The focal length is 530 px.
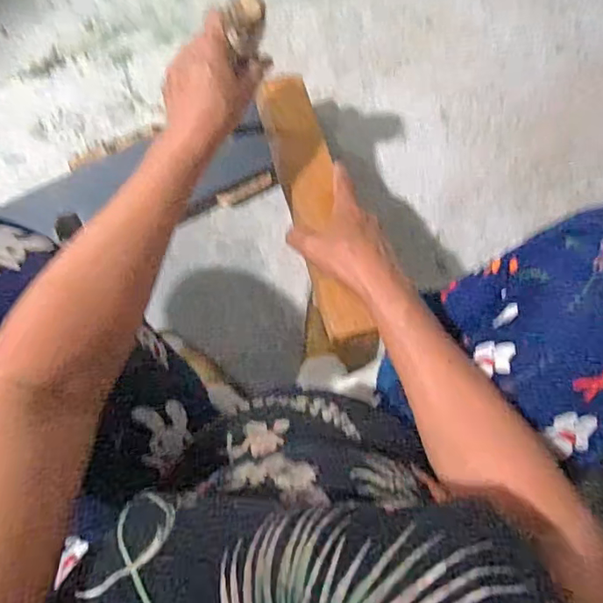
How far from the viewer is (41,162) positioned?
63.9cm

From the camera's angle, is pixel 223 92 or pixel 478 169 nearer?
pixel 223 92

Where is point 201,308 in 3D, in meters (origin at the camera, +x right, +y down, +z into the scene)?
(-0.127, 0.005, 0.690)

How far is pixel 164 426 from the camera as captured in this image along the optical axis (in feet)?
1.384

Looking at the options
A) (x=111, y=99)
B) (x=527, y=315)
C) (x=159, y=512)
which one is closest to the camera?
(x=159, y=512)

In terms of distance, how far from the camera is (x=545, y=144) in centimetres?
67.9

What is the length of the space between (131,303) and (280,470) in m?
0.145

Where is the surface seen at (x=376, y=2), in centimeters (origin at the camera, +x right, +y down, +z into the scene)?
(9.7, -38.9, 63.3)

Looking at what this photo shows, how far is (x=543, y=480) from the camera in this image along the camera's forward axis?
0.363 meters

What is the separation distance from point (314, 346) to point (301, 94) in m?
0.296

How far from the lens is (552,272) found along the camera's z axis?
395mm

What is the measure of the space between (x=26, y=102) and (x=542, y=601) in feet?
2.261

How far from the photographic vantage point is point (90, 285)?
33.9cm

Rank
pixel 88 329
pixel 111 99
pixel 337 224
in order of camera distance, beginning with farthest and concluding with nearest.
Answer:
1. pixel 111 99
2. pixel 337 224
3. pixel 88 329

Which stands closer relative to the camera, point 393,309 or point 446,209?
point 393,309

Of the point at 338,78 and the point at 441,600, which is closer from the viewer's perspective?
the point at 441,600

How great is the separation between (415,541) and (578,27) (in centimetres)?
67.9

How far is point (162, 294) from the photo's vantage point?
676mm

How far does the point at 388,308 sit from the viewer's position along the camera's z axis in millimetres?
420

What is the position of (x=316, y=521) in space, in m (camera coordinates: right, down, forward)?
(0.008, 0.110, 0.294)

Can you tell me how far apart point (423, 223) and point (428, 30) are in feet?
0.832

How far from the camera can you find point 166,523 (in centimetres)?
28.0

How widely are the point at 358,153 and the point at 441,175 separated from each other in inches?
4.54
